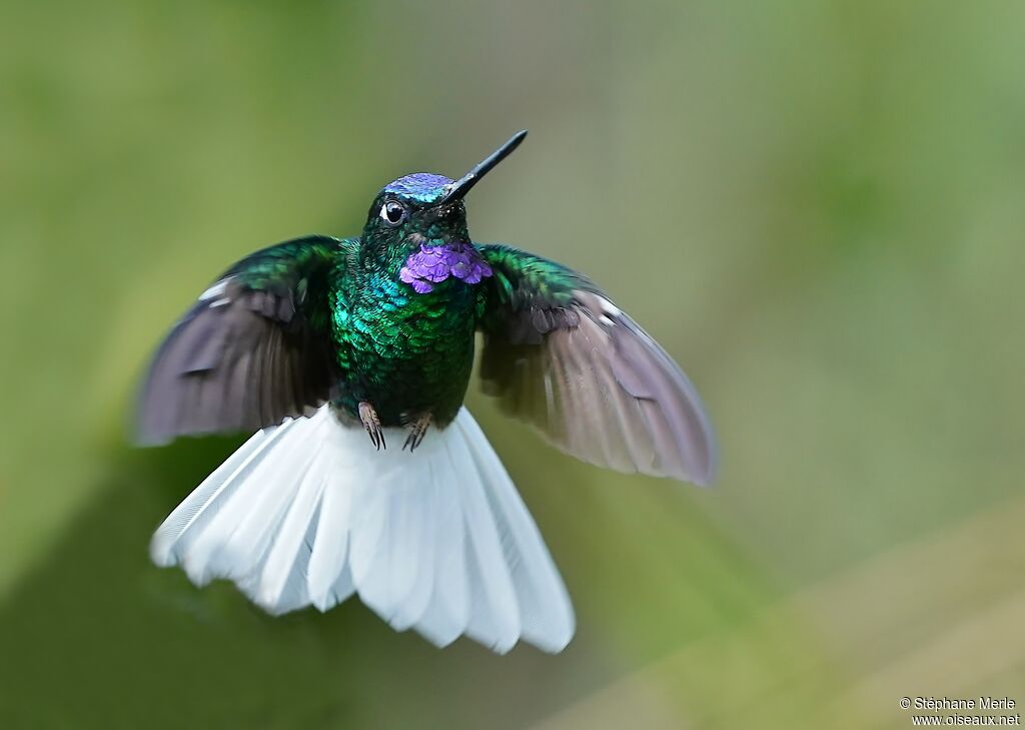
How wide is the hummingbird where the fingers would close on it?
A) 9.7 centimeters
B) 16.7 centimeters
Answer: A)
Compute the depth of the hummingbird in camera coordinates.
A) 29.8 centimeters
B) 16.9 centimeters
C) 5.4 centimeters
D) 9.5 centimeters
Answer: A)
